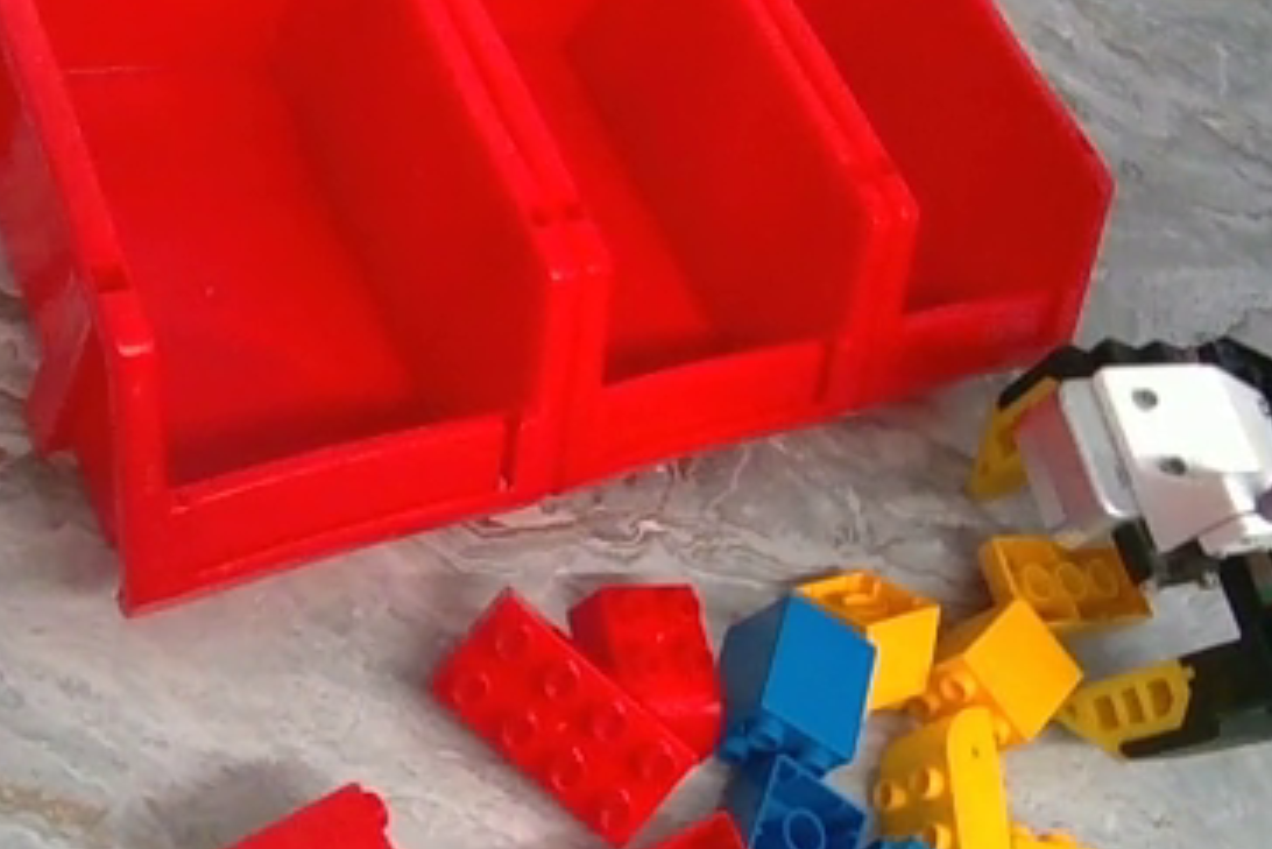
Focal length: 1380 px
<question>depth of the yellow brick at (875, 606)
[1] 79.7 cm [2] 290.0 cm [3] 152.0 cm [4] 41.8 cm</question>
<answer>4</answer>
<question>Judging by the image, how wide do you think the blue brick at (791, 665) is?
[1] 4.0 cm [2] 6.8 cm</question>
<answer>1</answer>
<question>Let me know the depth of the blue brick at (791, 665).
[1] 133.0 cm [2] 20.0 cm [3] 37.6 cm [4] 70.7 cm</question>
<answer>3</answer>
